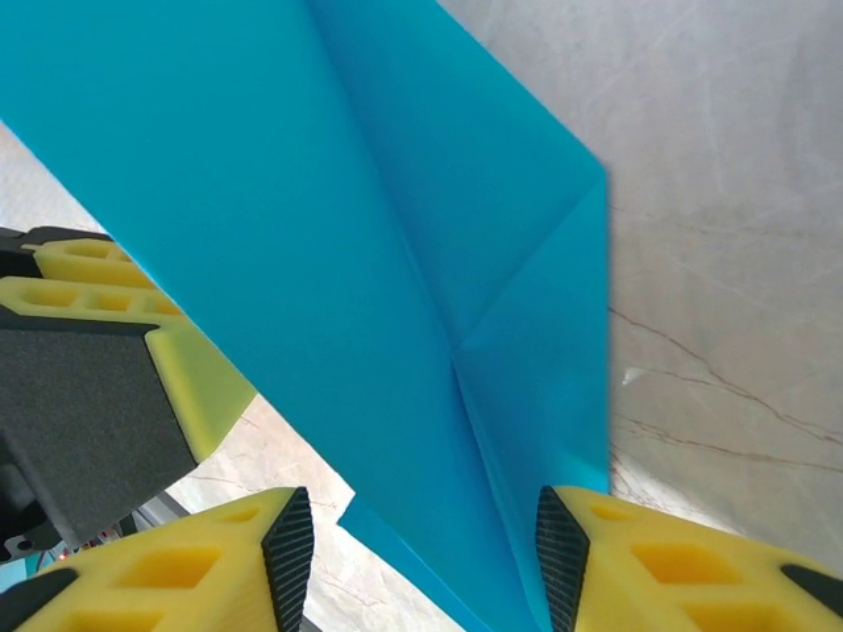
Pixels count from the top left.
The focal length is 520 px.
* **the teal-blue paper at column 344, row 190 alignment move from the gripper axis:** left: 2 centimeters, then up: 5 centimeters
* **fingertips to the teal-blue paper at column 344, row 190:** 6 centimeters
